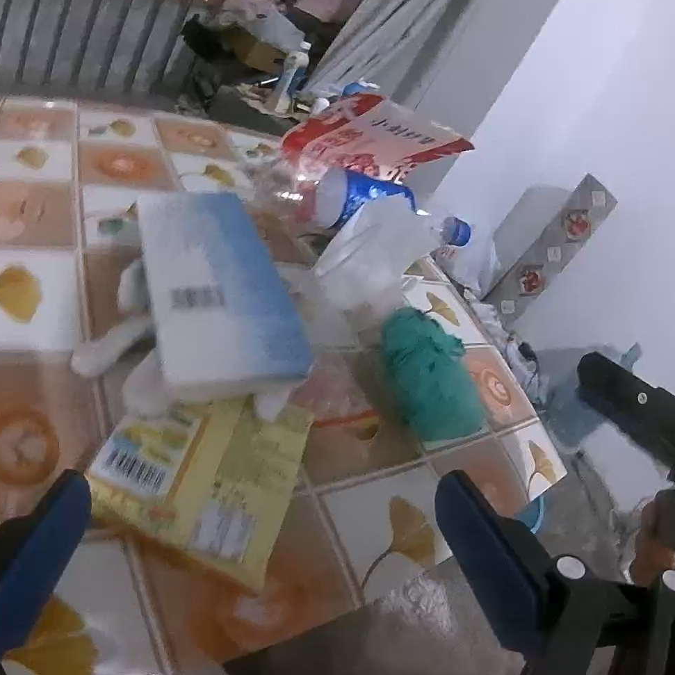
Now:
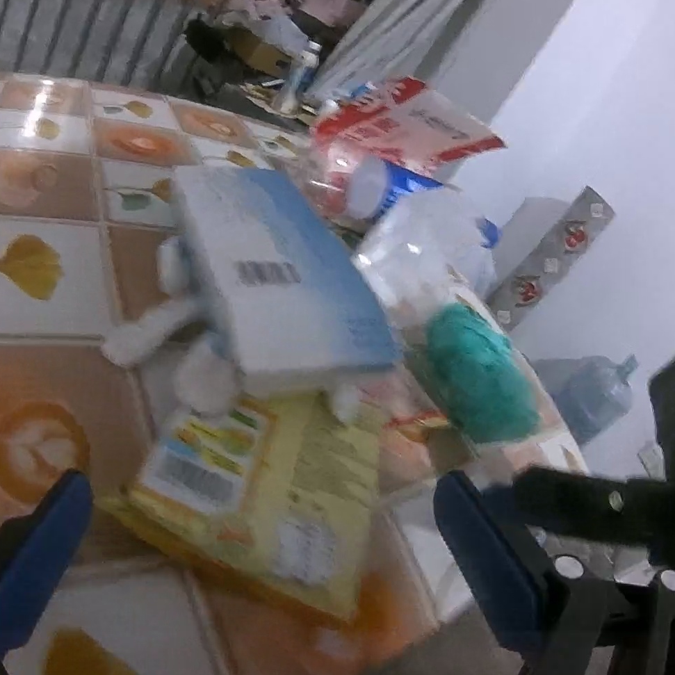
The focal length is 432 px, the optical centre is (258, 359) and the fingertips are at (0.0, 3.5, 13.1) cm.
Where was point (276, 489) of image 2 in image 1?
[202, 478]
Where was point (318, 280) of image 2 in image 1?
[243, 302]
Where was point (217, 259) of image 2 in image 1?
[156, 287]
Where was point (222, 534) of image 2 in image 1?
[151, 513]
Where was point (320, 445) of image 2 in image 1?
[246, 441]
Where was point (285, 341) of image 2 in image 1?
[206, 357]
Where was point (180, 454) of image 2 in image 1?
[124, 449]
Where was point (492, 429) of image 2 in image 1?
[433, 428]
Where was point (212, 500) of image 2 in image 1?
[147, 486]
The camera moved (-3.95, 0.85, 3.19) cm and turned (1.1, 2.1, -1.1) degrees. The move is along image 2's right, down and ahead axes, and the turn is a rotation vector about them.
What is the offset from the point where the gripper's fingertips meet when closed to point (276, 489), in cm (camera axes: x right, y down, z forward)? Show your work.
Match in image 1: (202, 478)
Lens distortion: small
Without the rotation = (202, 478) rotated by (-1.1, -2.1, 1.1) degrees = (183, 486)
Disparity in x = 183 - 276 = -93 px
Pixels from centre = 183 - 258 = -75 px
Depth = (focal length * move right - pixels from centre * move ahead) / disparity = (432 * (-3.95) - (-75) * 3.19) / (-93) = (-1706.4 - (-239.25)) / (-93) = -1467.15 / (-93) = 15.8 cm
Right of the camera ≈ 0.7 cm
Down from the camera ≈ 4.9 cm
Offset = (right, down, depth) - fingertips = (0.7, 4.9, 15.8) - (0.0, 3.5, 13.1) = (0.7, 1.4, 2.7) cm
Would closing now pinch that exact spot? no
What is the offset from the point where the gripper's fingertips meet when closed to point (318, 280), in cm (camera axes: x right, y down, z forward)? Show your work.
Match in image 1: (243, 302)
Lens distortion: small
Without the rotation = (243, 302) rotated by (-1.1, -2.1, 1.1) degrees = (228, 310)
Disparity in x = 228 - 318 = -90 px
Pixels from centre = 228 - 258 = -30 px
Depth = (focal length * move right - pixels from centre * move ahead) / disparity = (432 * (-3.95) - (-30) * 3.19) / (-90) = (-1706.4 - (-95.7)) / (-90) = -1610.7 / (-90) = 17.9 cm
Right of the camera = (x - centre x) * depth / focal length = (318 - 258) * 17.9 / 432 = 2.5 cm
Down from the camera = (y - centre y) * depth / focal length = (280 - 359) * 17.9 / 432 = -3.3 cm
Offset = (right, down, depth) - fingertips = (2.5, -3.3, 17.9) - (0.0, 3.5, 13.1) = (2.5, -6.8, 4.8) cm
Would closing now pinch that exact spot? no
